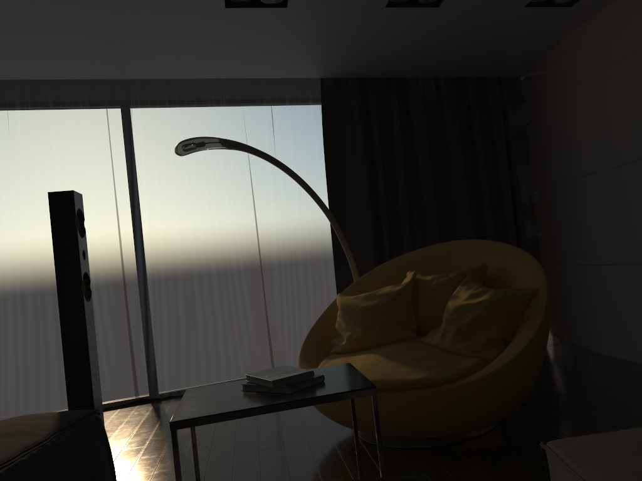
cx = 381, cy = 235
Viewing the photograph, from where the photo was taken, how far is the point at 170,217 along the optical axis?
4581mm

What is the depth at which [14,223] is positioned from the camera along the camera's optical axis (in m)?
4.25

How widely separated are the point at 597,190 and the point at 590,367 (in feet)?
4.30

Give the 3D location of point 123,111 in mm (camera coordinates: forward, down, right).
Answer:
(4574, -1028, -2137)

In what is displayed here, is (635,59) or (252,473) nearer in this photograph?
(252,473)

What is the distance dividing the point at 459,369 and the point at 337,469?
0.73 m

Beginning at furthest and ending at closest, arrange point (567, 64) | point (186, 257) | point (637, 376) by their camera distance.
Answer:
1. point (186, 257)
2. point (567, 64)
3. point (637, 376)

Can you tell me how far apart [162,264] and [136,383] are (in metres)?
0.97

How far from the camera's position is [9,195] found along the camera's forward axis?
14.1 ft

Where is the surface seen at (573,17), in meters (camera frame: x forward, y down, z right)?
(3.95, -1.56, 1.37)

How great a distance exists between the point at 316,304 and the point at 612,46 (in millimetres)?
3153

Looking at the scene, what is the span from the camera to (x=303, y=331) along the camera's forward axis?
16.2 feet

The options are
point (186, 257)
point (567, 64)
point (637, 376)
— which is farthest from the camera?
point (186, 257)

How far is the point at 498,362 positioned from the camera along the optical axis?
2524mm

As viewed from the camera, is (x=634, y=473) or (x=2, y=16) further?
(x=2, y=16)

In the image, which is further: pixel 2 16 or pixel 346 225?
pixel 346 225

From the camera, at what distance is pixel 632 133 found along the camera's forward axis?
3.71 metres

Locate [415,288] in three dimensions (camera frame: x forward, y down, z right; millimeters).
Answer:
(3304, 320, 202)

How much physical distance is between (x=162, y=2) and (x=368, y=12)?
122 centimetres

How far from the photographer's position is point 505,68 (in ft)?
16.2

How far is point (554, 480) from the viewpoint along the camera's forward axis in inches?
57.9

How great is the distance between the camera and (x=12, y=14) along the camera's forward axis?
3012mm

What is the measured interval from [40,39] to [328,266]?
2757 mm
